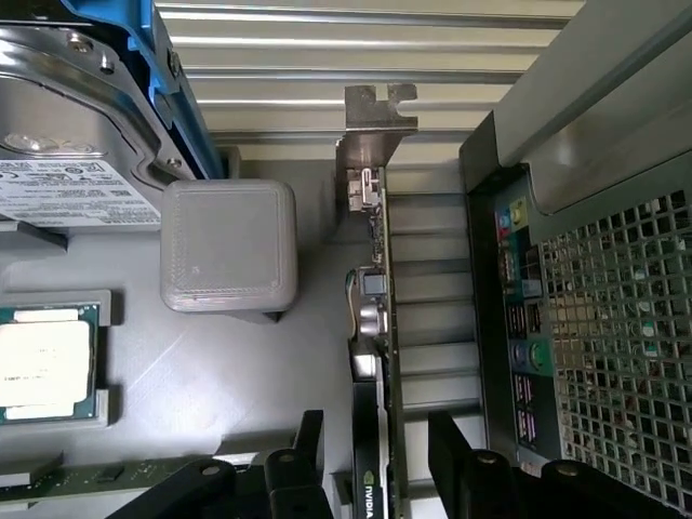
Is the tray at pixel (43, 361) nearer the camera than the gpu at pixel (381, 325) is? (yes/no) no
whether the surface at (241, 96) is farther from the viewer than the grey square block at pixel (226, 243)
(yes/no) yes
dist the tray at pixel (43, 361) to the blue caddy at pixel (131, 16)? 17.2 cm
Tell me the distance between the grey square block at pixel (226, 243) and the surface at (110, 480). 16.0 cm
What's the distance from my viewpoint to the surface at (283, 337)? 22.3 cm
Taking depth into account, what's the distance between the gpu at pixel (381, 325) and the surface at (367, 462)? 4.7 cm
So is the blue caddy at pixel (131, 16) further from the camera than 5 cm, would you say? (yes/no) yes
